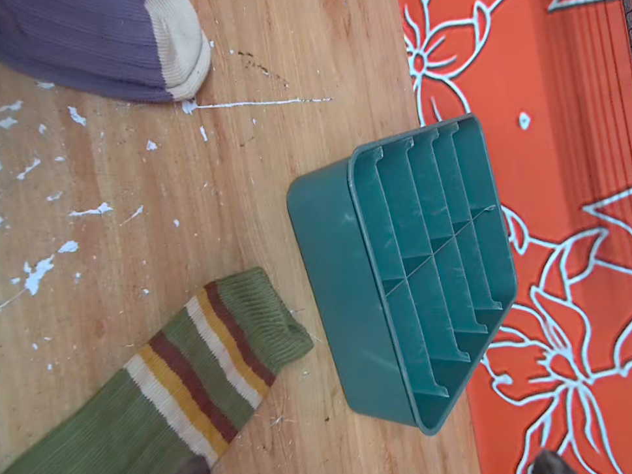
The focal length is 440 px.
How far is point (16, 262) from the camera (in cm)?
22.5
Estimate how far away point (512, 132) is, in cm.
58.2
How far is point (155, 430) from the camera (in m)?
0.254
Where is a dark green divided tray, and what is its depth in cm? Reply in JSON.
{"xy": [373, 271], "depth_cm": 34.2}
